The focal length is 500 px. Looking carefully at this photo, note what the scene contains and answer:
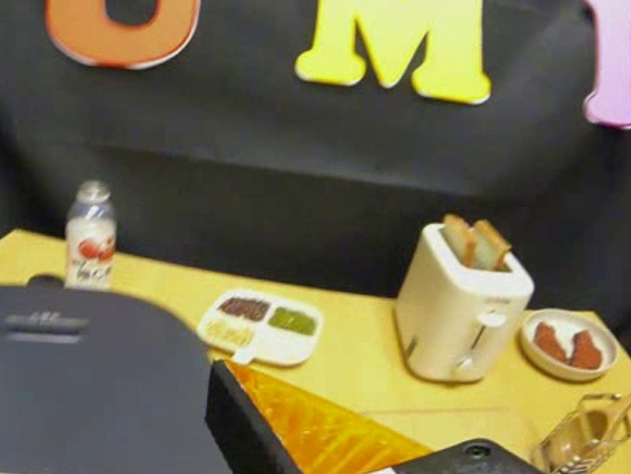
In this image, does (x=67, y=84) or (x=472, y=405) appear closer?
(x=472, y=405)

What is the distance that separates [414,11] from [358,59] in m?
0.14

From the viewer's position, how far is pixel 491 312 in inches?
20.91

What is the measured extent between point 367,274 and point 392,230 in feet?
0.31

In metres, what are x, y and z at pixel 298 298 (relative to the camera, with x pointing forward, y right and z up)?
(0.725, -0.021, -0.102)

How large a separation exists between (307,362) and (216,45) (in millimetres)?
553

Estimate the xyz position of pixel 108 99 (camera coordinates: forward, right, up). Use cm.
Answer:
(72.9, -33.4, 25.8)

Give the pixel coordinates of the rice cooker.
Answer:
[53,406]

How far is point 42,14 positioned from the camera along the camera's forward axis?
2.185ft

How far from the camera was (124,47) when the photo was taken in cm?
70.4

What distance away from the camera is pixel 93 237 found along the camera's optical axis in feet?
1.74

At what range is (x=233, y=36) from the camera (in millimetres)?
722

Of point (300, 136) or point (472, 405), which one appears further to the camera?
point (300, 136)

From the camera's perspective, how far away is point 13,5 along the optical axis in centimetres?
64.4

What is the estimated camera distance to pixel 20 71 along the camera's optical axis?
0.69m

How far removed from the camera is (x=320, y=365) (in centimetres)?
58.4

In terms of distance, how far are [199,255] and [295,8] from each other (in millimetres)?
492
